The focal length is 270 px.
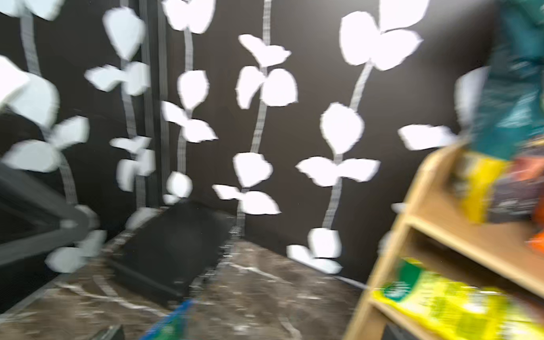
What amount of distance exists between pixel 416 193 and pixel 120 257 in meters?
0.565

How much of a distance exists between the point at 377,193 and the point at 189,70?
539mm

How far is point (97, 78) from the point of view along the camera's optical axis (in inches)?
22.23

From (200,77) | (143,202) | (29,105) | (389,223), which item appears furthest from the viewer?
(143,202)

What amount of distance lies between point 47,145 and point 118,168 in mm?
191

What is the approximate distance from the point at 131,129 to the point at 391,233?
2.286 ft

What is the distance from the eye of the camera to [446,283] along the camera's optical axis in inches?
16.66

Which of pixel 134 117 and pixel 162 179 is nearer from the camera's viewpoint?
pixel 134 117

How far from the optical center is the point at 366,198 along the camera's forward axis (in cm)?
63.6

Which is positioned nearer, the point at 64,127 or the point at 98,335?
the point at 98,335

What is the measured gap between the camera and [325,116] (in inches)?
24.10

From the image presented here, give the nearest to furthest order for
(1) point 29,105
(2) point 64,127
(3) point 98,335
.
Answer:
(3) point 98,335 → (1) point 29,105 → (2) point 64,127

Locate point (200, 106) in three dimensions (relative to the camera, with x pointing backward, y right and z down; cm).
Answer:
(-71.0, -19.5, -15.6)

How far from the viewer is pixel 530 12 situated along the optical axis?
12.63 inches

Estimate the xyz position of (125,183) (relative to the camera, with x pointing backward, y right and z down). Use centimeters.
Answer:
(-71.3, -41.3, 3.6)

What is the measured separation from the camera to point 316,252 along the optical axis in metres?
0.727

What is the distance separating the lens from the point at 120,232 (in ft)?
2.414

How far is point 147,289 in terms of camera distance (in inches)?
20.16

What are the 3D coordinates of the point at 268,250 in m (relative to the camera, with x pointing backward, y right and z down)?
(-0.736, -0.013, 0.213)

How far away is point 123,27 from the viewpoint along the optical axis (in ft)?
1.951

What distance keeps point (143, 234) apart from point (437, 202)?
23.68 inches

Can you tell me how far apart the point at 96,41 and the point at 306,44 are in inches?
17.32
